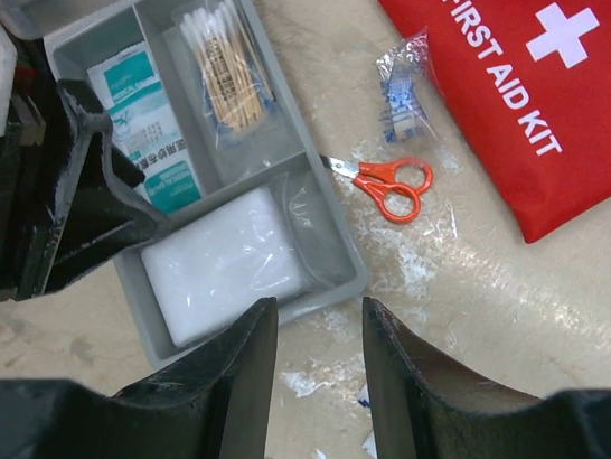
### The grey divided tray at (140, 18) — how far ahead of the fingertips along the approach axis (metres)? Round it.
around 0.22 m

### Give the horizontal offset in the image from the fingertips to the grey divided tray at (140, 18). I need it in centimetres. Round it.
12 cm left

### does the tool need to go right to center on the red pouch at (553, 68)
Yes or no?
yes

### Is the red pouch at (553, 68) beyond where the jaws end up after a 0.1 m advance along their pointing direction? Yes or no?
yes

